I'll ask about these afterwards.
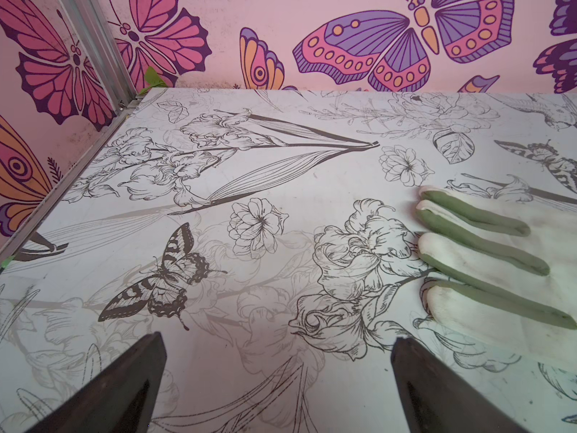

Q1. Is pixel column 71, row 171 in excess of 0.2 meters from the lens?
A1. Yep.

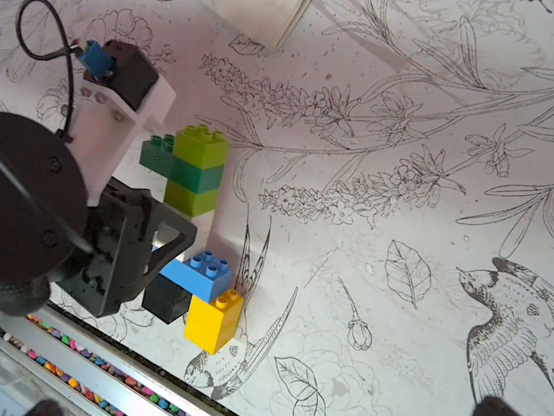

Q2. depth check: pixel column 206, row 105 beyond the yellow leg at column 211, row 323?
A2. Yep.

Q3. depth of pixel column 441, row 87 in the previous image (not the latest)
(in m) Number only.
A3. 0.395

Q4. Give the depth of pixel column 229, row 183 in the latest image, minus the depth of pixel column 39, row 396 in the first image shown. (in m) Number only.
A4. 0.260

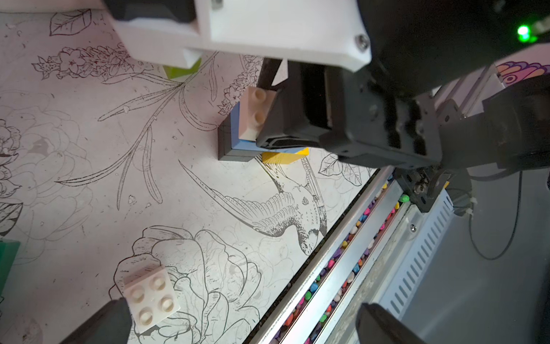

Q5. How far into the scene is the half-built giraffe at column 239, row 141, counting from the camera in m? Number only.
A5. 0.182

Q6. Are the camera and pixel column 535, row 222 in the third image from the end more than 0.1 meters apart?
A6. Yep.

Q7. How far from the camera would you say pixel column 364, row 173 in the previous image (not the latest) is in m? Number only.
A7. 0.360

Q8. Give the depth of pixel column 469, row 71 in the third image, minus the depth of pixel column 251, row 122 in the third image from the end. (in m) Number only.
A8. -0.232

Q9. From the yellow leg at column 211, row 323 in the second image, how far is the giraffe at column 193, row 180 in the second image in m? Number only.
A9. 0.111

